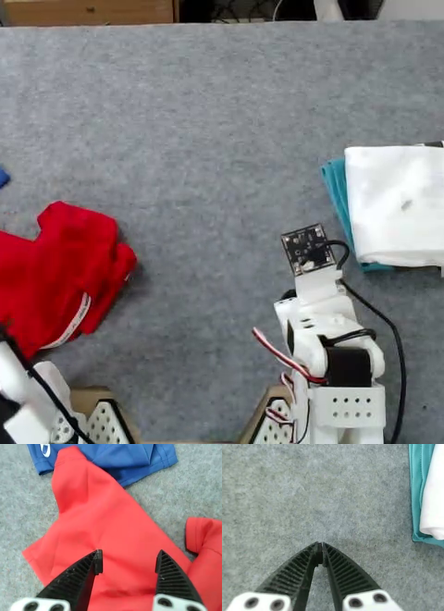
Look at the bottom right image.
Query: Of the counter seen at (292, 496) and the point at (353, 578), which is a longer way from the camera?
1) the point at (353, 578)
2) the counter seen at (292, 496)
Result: 2
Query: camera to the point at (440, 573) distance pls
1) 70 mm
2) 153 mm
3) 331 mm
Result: 2
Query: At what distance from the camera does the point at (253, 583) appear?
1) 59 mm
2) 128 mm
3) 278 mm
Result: 2
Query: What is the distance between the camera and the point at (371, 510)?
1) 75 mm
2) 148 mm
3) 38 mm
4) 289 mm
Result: 2
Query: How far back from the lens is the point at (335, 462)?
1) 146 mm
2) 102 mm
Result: 1
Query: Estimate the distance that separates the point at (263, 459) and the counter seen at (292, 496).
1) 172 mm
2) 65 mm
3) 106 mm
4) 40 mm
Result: 4
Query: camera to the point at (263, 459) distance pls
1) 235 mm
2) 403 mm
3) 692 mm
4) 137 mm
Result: 4
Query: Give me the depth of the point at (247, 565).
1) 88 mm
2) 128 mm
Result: 2
